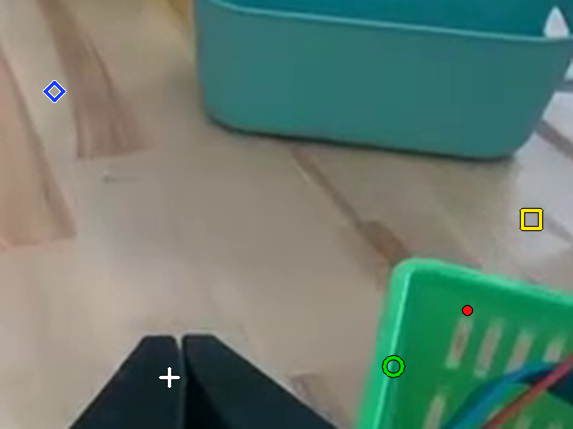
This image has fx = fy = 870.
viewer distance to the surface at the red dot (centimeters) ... 22.5
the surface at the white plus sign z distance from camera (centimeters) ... 9.0
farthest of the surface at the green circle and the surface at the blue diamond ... surface at the blue diamond
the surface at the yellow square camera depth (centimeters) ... 35.2
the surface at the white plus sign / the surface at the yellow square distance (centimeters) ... 28.1
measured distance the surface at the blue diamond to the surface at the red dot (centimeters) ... 23.1
